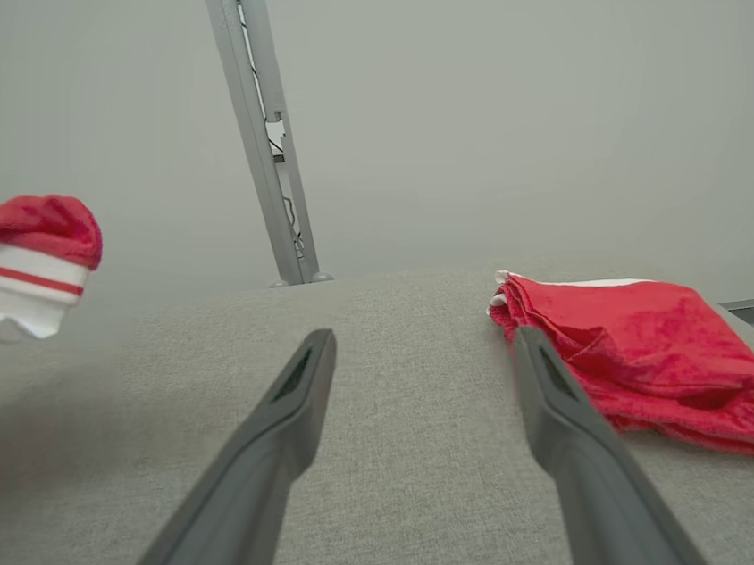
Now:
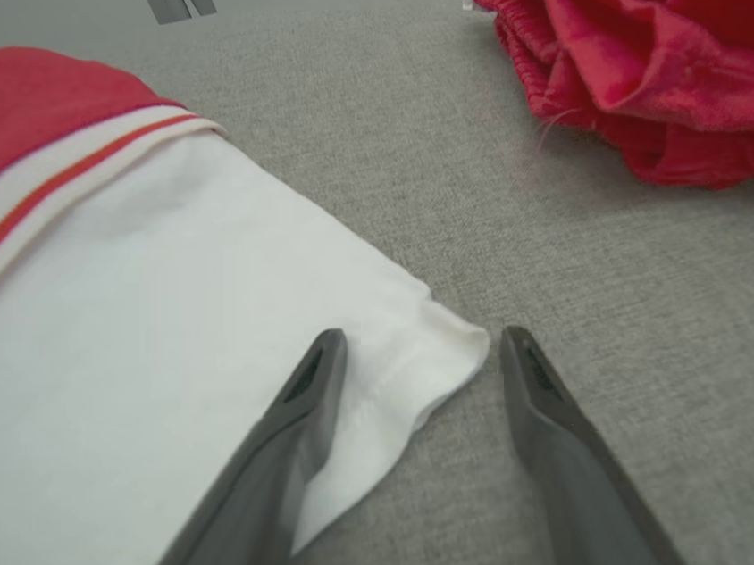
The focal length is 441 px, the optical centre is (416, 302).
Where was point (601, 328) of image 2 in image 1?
[545, 498]
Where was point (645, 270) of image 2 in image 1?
hidden
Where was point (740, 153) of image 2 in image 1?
[610, 419]
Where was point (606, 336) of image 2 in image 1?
[547, 501]
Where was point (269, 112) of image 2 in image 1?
[384, 369]
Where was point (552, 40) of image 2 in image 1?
hidden
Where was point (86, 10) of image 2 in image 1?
[228, 251]
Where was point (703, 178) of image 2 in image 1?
hidden
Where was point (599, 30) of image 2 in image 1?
hidden
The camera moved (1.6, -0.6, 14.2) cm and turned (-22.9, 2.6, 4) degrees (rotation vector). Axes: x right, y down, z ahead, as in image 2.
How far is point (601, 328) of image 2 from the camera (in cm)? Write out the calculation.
In image 1: (545, 498)
Lens distortion: small
Corrected for the turn = (545, 498) rotated by (22.9, -2.6, -4) degrees = (520, 302)
Parallax in x = 520 − 601 = -81 px
Pixels from centre = 520 − 416 = 104 px
Depth = (focal length × move right − pixels from centre × move ahead) ÷ parallax = (441 × 1.6 − 104 × 14.2) ÷ (-81) = (705.6 − 1476.8) ÷ (-81) = -771.2 ÷ (-81) = 9.5 cm
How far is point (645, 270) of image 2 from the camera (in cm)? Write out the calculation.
In image 1: hidden, so can't triangulate
Depth ≈ 10.5 cm
